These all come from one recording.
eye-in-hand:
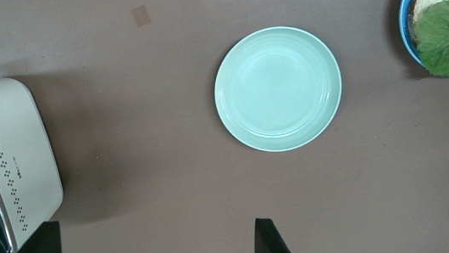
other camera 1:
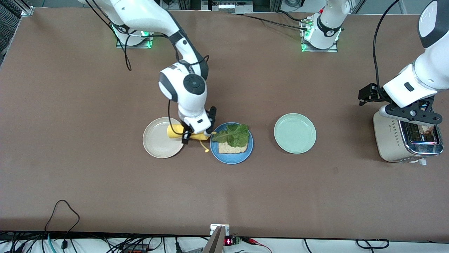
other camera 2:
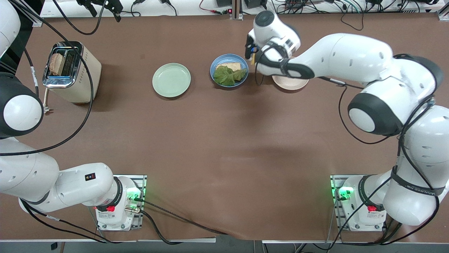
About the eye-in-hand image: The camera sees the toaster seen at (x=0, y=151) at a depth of 42 centimeters.
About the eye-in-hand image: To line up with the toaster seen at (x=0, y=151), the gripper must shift left.
